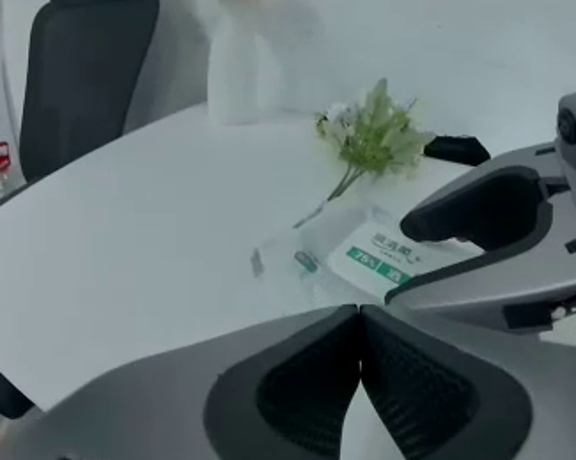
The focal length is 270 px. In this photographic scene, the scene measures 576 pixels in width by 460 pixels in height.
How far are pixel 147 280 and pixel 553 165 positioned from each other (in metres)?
0.291

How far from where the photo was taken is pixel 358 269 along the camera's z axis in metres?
0.172

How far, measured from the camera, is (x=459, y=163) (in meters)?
0.431

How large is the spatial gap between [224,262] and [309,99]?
0.457m

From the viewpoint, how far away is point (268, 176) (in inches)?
13.87

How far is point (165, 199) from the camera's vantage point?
0.301 m

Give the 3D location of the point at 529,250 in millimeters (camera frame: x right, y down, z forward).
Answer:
(98, 13, 84)

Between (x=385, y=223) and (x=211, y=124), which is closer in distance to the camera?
(x=385, y=223)

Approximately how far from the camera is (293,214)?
0.955 feet

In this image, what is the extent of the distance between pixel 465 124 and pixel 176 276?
595 millimetres

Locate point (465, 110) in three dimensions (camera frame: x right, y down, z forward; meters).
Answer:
(0.375, -0.253, 0.450)

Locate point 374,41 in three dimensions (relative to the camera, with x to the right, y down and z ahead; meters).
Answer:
(0.160, -0.382, 0.435)

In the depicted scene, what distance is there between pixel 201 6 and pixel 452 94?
1.989ft

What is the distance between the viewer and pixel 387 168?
1.262 feet

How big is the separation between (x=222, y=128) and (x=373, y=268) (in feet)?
1.341

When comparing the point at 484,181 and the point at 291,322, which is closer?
the point at 291,322

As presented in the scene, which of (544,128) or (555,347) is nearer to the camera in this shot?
(555,347)

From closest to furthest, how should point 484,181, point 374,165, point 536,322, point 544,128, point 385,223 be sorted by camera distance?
point 536,322 → point 484,181 → point 385,223 → point 374,165 → point 544,128

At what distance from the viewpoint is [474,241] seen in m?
0.160

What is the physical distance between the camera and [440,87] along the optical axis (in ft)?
1.451

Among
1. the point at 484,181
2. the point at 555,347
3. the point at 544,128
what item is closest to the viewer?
the point at 555,347

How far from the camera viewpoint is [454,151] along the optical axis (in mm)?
445

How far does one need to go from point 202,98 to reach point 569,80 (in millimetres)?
888
